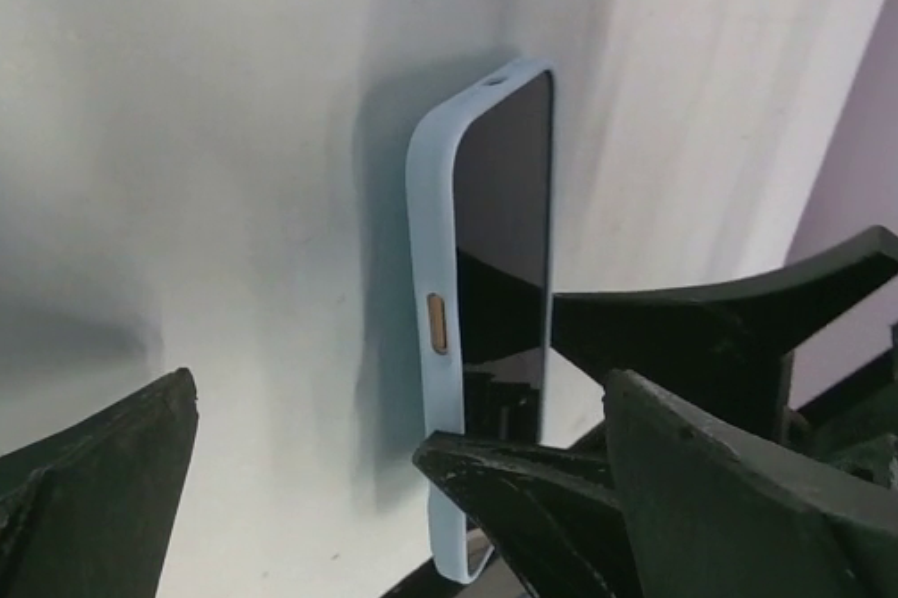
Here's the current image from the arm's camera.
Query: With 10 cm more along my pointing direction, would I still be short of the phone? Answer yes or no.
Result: no
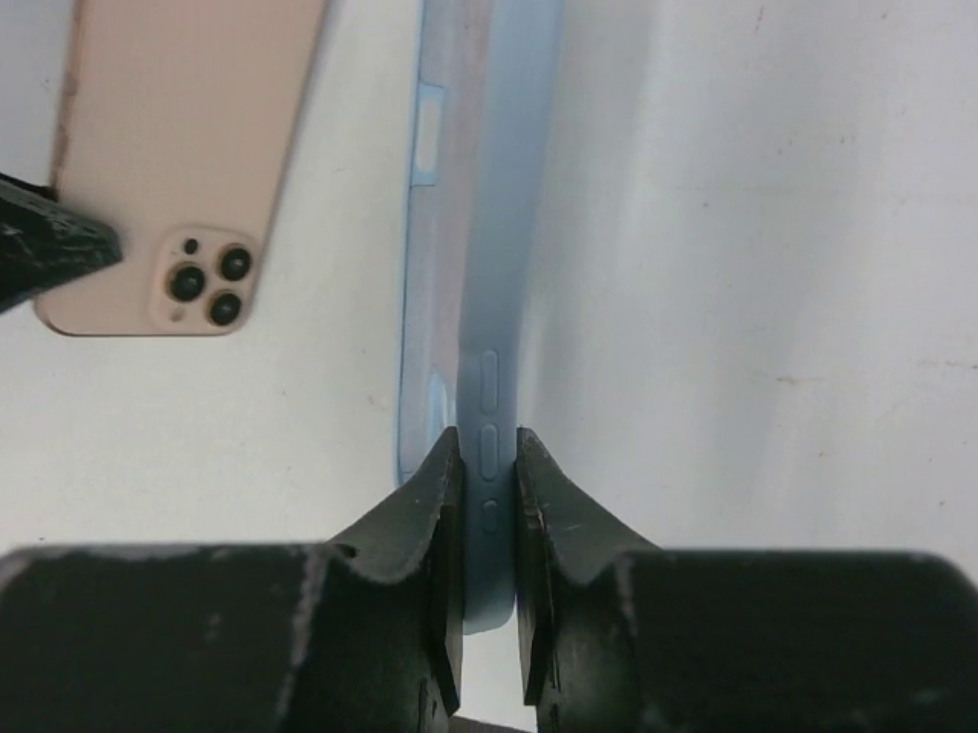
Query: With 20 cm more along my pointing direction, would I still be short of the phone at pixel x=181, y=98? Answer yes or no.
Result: no
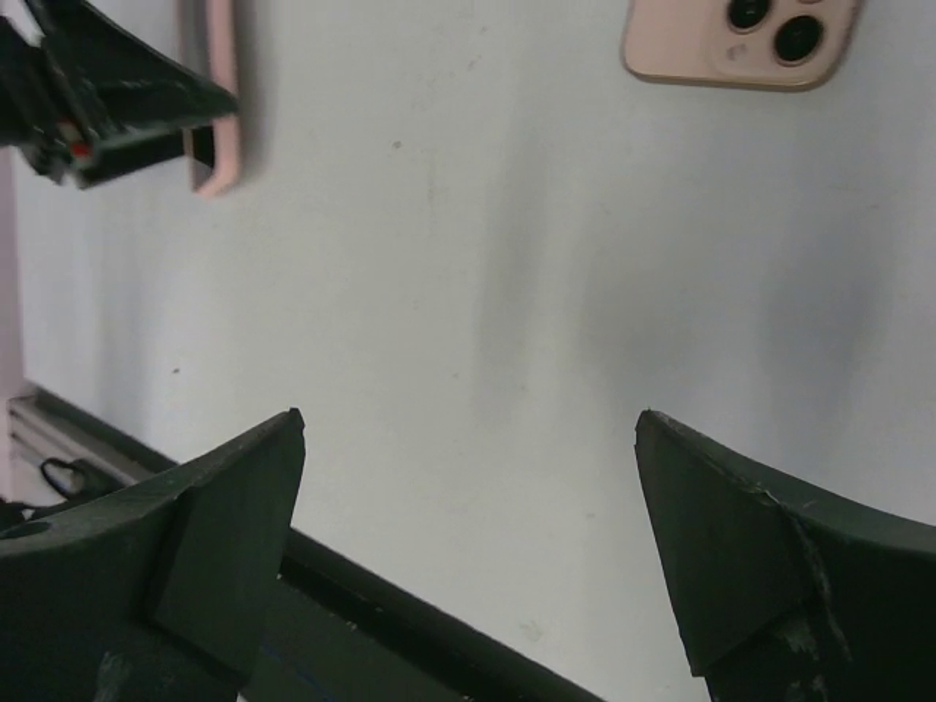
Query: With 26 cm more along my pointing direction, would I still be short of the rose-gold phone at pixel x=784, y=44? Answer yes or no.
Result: no
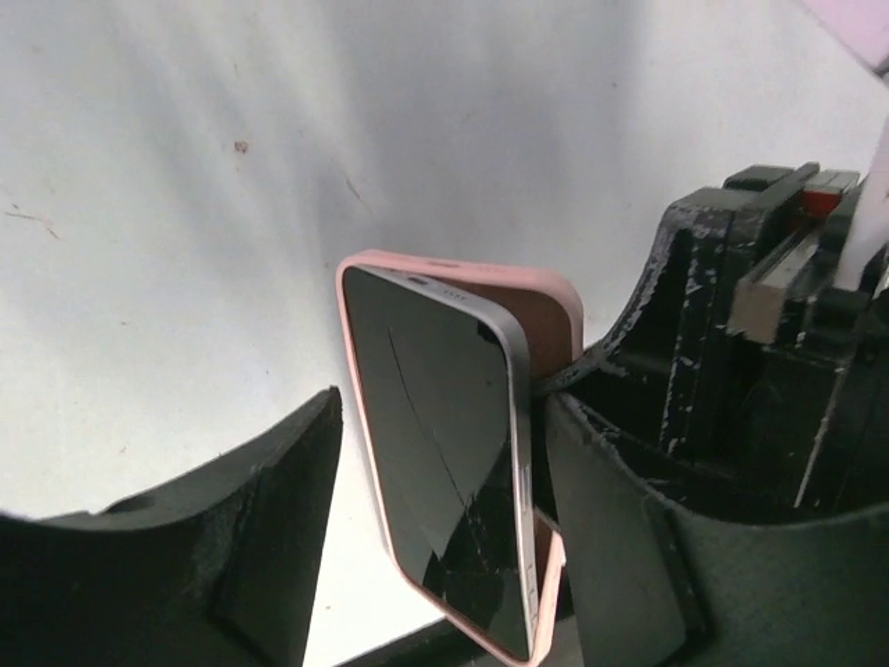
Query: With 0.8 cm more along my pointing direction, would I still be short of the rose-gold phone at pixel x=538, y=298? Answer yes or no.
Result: yes
